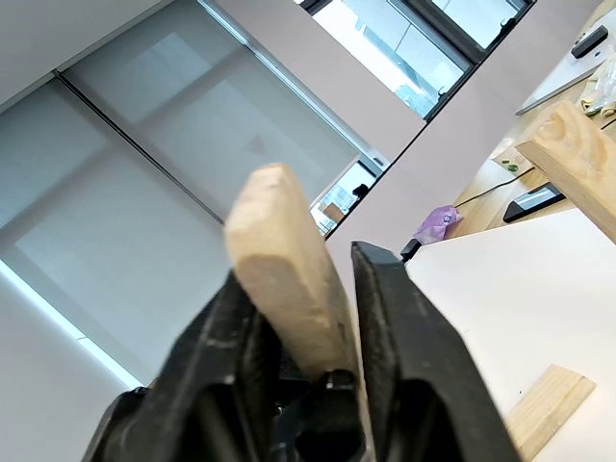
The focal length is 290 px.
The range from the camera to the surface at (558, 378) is 0.303 m.
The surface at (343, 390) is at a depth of 0.067 m.
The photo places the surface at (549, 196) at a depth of 0.572 m.
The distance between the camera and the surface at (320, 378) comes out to 0.069 m.
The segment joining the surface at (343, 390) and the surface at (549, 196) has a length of 0.691 m.
